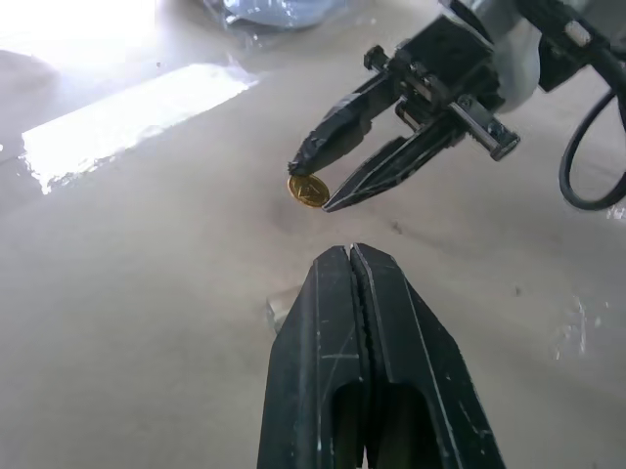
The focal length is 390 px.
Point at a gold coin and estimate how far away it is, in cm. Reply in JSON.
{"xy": [309, 191], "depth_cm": 19.6}
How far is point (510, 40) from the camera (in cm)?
17.7
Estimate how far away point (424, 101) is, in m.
0.189
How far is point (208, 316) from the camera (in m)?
0.180
